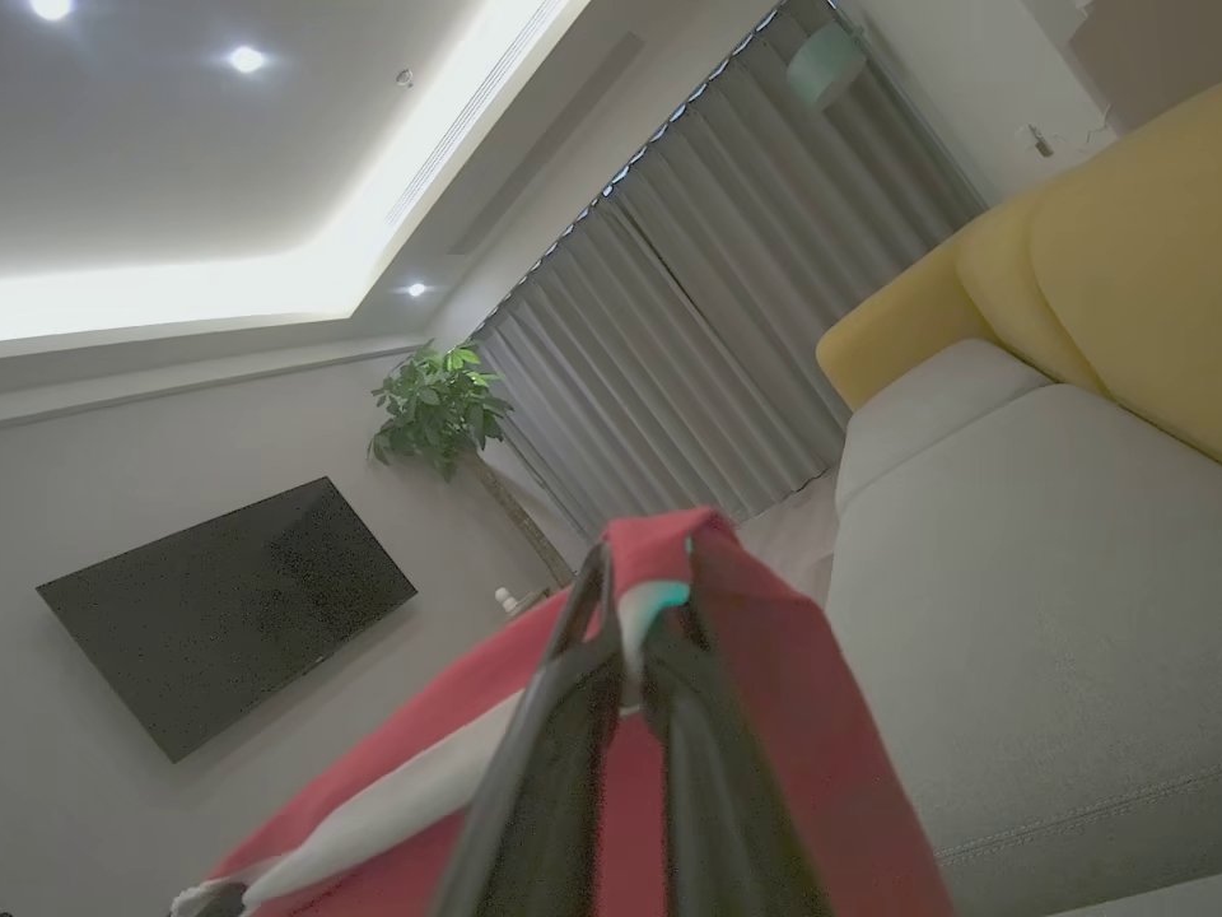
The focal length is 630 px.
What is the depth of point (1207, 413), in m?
0.747
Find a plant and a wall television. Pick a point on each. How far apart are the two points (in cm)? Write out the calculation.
Plant: at (442, 403), depth ~ 340.0 cm
Wall television: at (219, 613), depth ~ 233.9 cm
Gap across the image ~ 110.4 cm
Depth gap = 340.0 - 233.9 = 106.1 cm
Straight-line distance = sqrt(gap across the image**2 + depth gap**2) = sqrt(110.4**2 + 106.1**2) = 153.1 cm
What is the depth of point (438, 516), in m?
3.476
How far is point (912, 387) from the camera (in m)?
2.081
